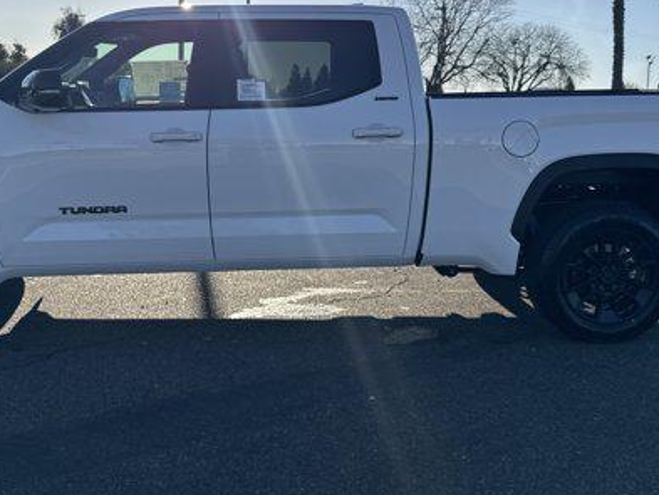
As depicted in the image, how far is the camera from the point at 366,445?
3.37 m

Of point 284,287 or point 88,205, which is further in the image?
point 284,287

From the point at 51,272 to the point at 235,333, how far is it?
1.26 m

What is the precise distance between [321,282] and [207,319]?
4.74 ft

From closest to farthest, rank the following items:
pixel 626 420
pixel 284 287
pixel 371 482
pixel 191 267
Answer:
pixel 371 482, pixel 626 420, pixel 191 267, pixel 284 287

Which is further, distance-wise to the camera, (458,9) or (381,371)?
(458,9)

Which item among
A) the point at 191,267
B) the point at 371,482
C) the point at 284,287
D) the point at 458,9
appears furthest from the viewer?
the point at 458,9

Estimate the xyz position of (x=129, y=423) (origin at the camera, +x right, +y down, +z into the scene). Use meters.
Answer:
(-0.96, 0.84, 3.54)

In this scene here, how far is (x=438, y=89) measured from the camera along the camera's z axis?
16.3ft

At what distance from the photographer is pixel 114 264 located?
4320mm

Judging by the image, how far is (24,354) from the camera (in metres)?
4.41

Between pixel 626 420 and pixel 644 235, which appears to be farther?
pixel 644 235

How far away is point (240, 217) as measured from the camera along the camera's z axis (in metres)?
4.33

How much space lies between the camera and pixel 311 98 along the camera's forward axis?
4350 millimetres

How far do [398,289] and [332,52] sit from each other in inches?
93.9

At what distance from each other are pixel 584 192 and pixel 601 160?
468 mm

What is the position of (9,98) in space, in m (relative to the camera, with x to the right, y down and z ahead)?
(-1.87, -0.87, 4.13)

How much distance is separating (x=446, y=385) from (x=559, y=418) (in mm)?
608

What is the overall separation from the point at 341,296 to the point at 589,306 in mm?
1910

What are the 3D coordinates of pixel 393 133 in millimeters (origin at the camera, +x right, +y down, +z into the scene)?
(375, -675, 4318)

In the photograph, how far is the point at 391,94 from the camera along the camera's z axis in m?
4.38

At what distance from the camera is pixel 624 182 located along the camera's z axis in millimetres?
4757

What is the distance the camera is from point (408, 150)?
4.34 metres
